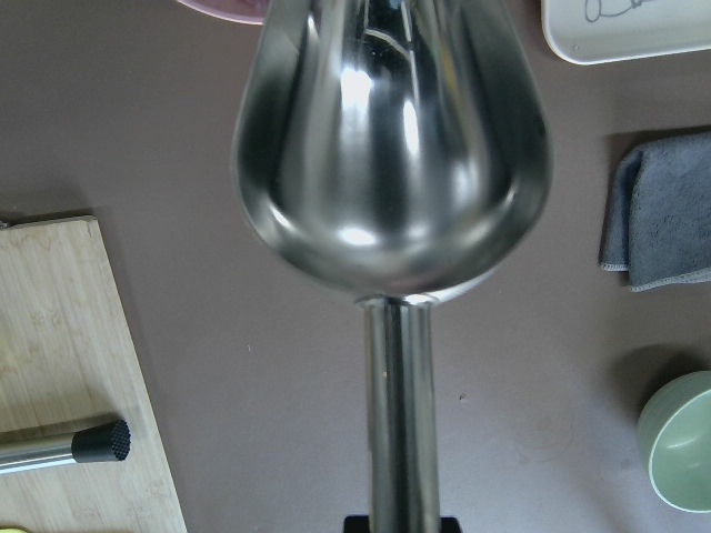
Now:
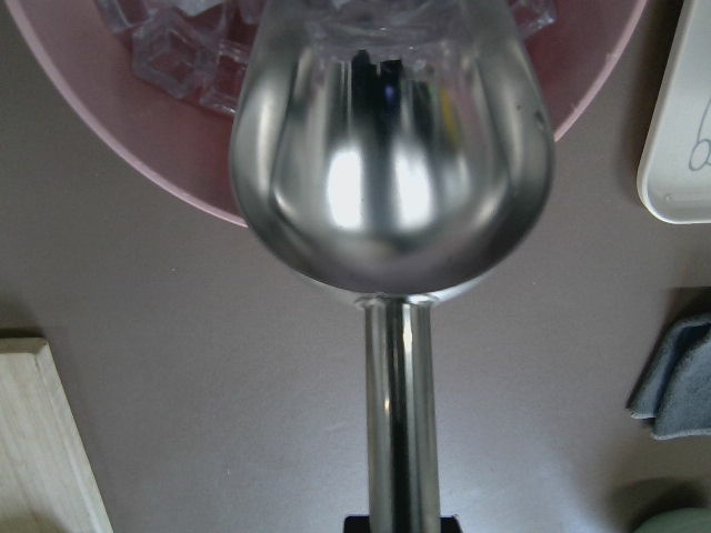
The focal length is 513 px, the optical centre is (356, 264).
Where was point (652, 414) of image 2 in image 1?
[624, 266]
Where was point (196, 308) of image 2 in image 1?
[208, 181]
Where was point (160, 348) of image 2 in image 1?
[183, 221]
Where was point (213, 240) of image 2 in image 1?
[217, 118]
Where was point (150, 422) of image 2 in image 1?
[180, 297]
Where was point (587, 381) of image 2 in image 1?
[553, 235]
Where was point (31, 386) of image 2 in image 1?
[85, 253]
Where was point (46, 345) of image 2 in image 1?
[95, 220]
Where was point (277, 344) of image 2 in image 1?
hidden
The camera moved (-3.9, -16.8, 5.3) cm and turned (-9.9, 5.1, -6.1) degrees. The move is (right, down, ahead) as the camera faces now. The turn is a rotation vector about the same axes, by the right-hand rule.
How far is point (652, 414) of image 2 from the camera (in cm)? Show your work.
Match in image 1: (624, 266)
Lens distortion: small
With the camera's turn undone = (624, 266) rotated by (9.9, -5.1, 6.1) degrees = (573, 204)
Shift in y = 204 - 414 = -210 px
Pixels from centre = 204 - 264 = -60 px
Depth = (focal length * move down - pixels from centre * move ahead) / shift = (513 * (-16.8) - (-60) * 5.3) / (-210) = (-8618.4 - (-318)) / (-210) = -8300.4 / (-210) = 39.5 cm
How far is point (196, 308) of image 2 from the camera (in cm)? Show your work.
Match in image 1: (208, 181)
Lens distortion: small
With the camera's turn undone = (208, 181) rotated by (9.9, -5.1, 6.1) degrees = (164, 63)
Shift in y = 63 - 308 = -245 px
Pixels from centre = 63 - 264 = -201 px
Depth = (focal length * move down - pixels from centre * move ahead) / shift = (513 * (-16.8) - (-201) * 5.3) / (-245) = (-8618.4 - (-1065.3)) / (-245) = -7553.1 / (-245) = 30.8 cm
